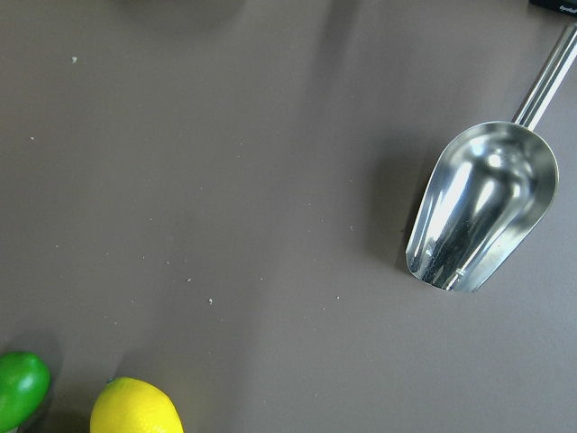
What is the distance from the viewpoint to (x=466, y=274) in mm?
356

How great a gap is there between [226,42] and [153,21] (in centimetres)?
7.2

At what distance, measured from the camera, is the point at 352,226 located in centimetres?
37.8

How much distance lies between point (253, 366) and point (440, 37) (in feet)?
1.138

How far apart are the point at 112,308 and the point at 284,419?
0.183 metres

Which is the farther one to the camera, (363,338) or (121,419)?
(363,338)

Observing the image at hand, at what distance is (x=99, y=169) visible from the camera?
0.382 meters

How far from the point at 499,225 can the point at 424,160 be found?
0.085m

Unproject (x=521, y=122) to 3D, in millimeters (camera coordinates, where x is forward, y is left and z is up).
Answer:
(340, -190, 76)

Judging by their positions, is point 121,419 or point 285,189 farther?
point 285,189

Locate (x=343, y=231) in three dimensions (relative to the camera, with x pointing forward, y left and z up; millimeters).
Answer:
(378, -49, -15)

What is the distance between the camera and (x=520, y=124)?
1.117ft

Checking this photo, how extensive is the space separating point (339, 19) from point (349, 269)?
23.2 centimetres

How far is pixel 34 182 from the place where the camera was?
0.382 meters

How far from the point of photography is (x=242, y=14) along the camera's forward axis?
15.34 inches

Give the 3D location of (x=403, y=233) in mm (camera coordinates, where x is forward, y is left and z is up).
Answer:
(378, -103, -16)

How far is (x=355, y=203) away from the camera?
0.379 m

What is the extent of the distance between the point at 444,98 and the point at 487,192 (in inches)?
3.75

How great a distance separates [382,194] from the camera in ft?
1.245

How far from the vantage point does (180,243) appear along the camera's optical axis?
0.378 metres
